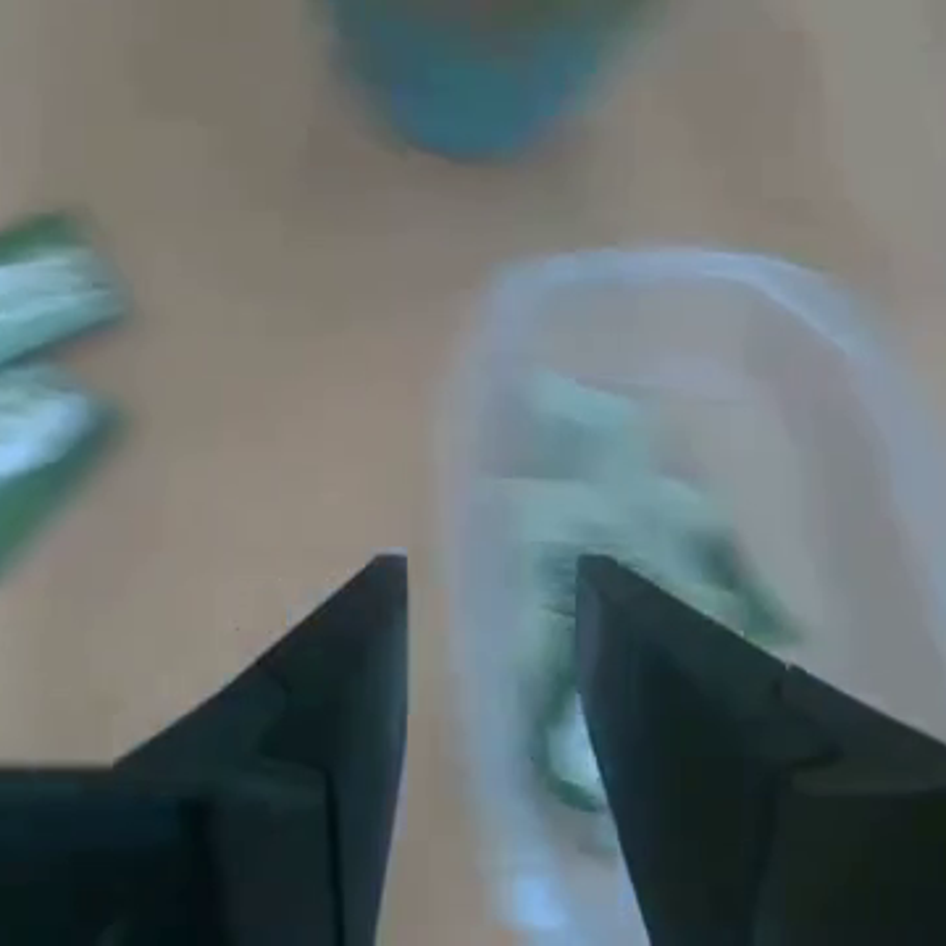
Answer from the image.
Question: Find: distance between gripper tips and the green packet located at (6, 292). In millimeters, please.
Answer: around 167 millimeters

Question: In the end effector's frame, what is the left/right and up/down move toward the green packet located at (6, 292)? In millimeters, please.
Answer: 113 millimeters to the left / 23 millimeters up

